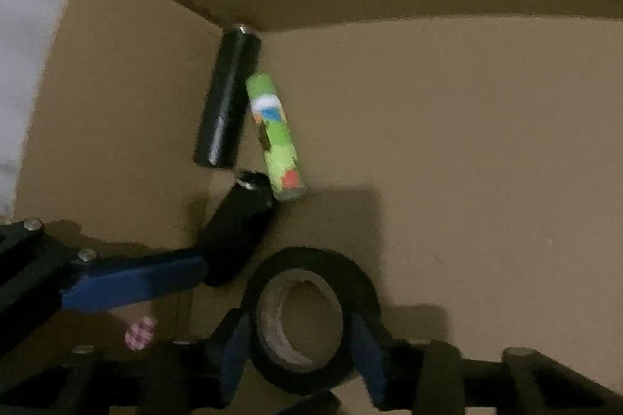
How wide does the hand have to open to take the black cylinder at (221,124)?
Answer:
approx. 2.4cm
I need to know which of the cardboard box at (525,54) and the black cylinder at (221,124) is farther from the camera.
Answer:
the black cylinder
